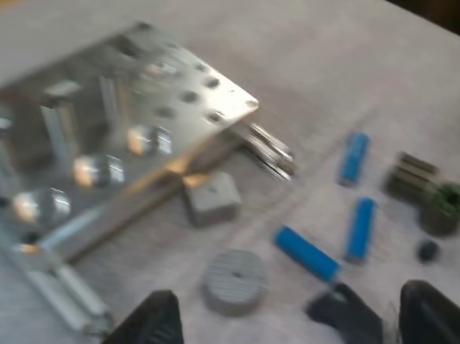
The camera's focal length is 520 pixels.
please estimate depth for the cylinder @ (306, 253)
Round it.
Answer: 45cm
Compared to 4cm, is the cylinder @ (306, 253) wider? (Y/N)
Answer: N
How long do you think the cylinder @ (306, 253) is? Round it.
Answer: 6cm
